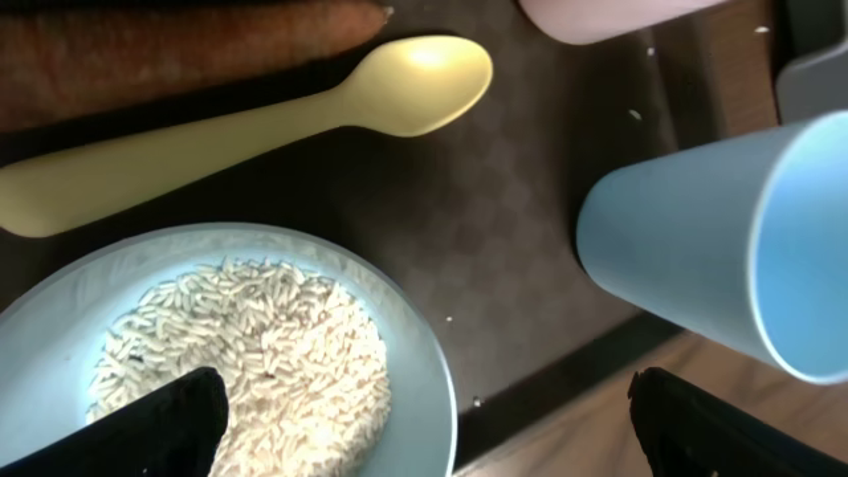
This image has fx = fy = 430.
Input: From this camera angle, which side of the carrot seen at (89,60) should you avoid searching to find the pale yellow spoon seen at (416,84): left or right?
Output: left
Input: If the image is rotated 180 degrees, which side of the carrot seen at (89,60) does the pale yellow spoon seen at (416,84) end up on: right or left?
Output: left
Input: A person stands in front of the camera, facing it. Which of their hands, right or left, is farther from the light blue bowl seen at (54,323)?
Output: left
